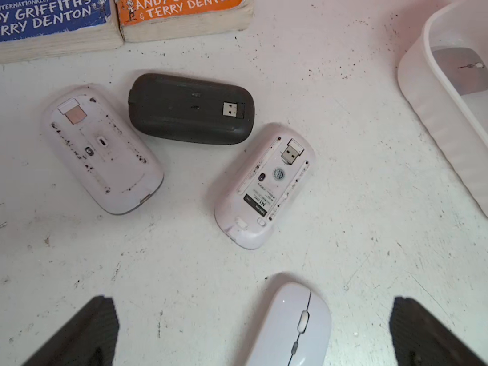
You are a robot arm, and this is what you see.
Which of the upright white mouse at (283,351) or the labelled white mouse at (262,185) has the larger y coordinate if y increases upward in the image?
The labelled white mouse.
Ranking the objects by how close they appear to the image's bottom edge, closest first, does the upright white mouse at (283,351) rank above the scuffed white mouse at (102,147)?
Yes.
Cropping slivers off the image's upper edge, which object is lost sooner, the black mouse at (190,109) or the labelled white mouse at (262,185)?
The black mouse.
Suppose a gust pushed the scuffed white mouse at (102,147) leftward in the camera's view. Would that bring it nearer to the upright white mouse at (283,351) side to side?
No.
If this photo is mirrored horizontally, which side of the black mouse at (190,109) will the scuffed white mouse at (102,147) be on, left or right?
Right.
